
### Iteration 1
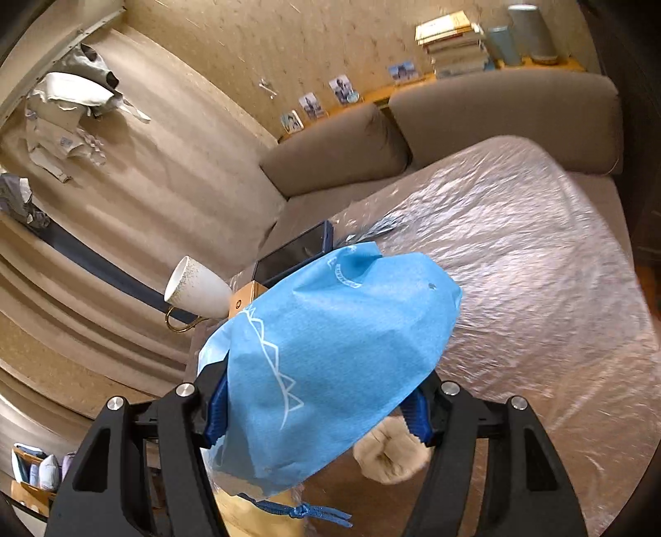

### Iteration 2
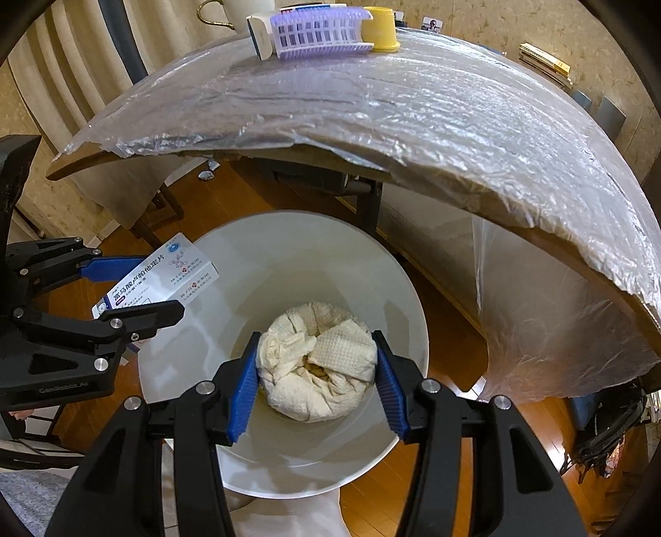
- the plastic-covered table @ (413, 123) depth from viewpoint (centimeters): 8.1
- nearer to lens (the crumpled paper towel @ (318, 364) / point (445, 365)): crumpled paper towel @ (318, 364)
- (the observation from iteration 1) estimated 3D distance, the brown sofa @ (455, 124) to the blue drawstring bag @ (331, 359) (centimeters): 95.5
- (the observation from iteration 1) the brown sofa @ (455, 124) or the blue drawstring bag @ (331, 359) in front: blue drawstring bag
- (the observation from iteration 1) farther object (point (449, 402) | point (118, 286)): point (118, 286)
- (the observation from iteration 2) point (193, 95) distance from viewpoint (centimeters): 12.2
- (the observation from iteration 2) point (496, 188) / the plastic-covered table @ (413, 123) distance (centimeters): 4.1
